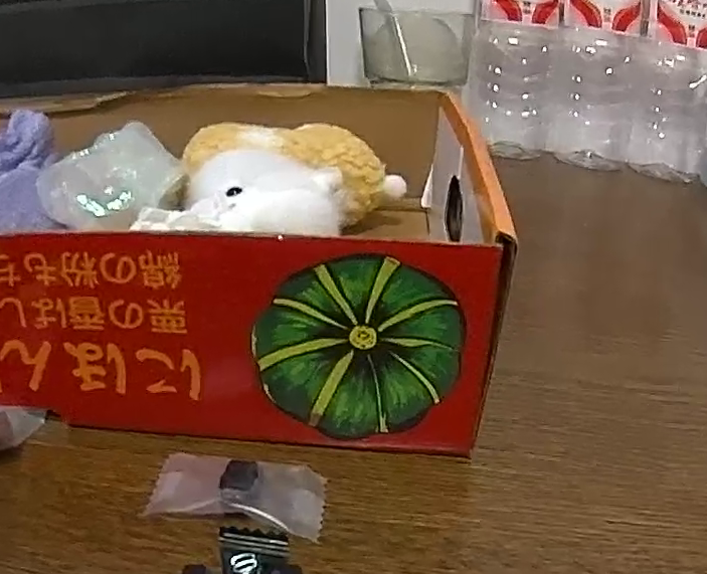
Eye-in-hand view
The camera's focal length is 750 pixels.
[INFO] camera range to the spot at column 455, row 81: 54.7 centimetres
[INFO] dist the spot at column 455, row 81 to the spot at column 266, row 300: 39.1 centimetres
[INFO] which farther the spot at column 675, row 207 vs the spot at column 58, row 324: the spot at column 675, row 207
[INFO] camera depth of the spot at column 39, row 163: 36.8 centimetres
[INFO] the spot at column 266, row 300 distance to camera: 20.5 centimetres
